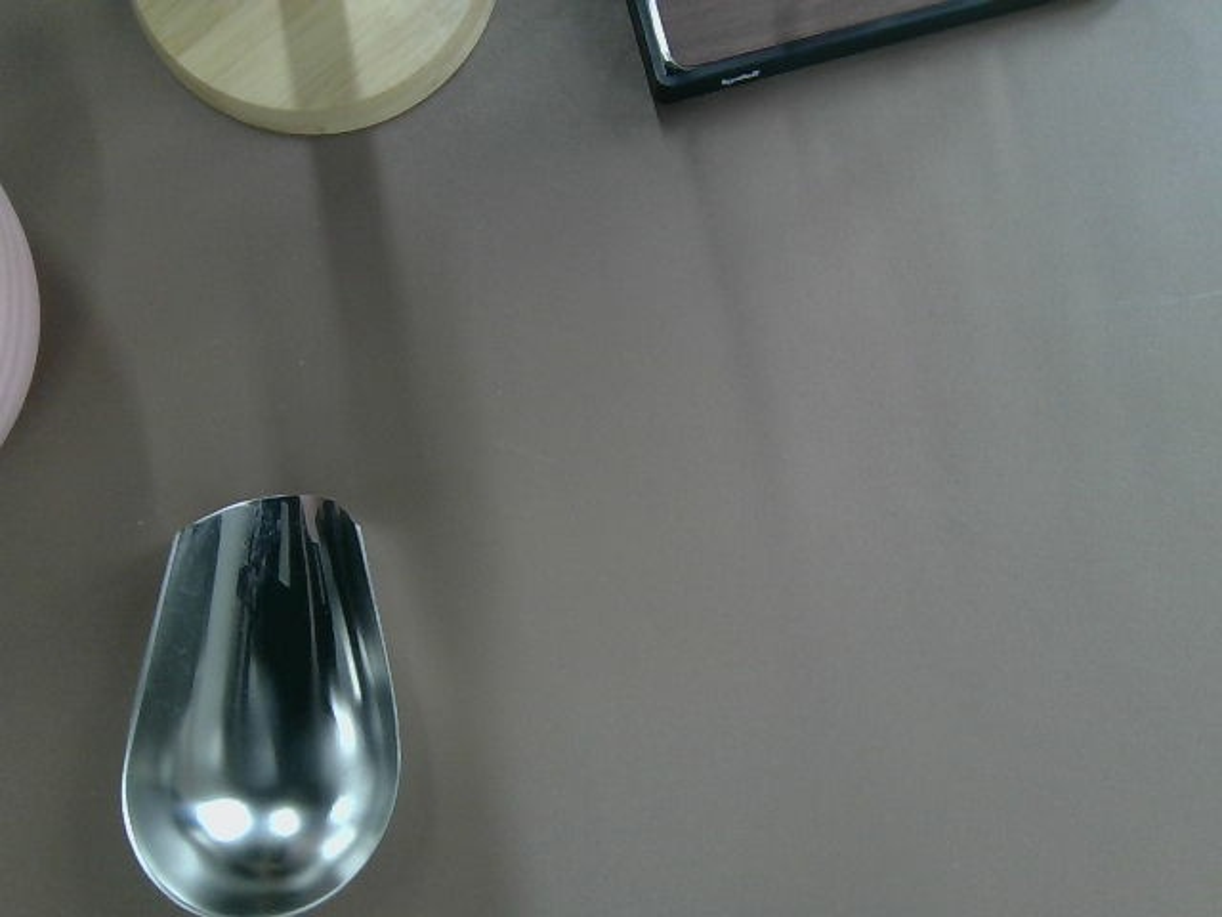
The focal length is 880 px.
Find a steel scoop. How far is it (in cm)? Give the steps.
Pixel: (262, 717)
Endpoints: (134, 706), (396, 706)
Size in pixels = 396 - 134 = 262 px
Physical size ~ 9.3 cm
Distance = focal length * physical size / size in pixels = 880 * 9.3 / 262 = 31.2 cm
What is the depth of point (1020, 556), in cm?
35.2
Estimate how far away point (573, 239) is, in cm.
35.5
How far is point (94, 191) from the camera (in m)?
0.353
